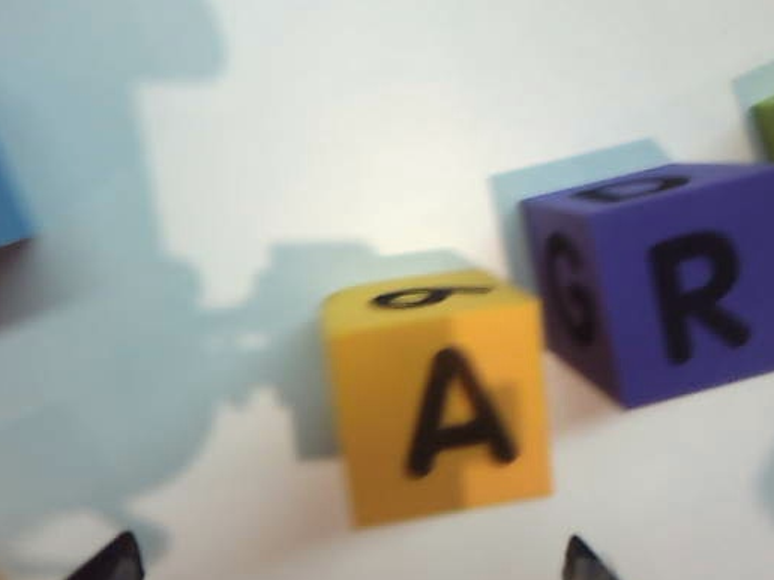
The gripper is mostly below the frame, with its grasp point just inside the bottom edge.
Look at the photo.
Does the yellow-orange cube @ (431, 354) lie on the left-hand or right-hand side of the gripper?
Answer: Right.
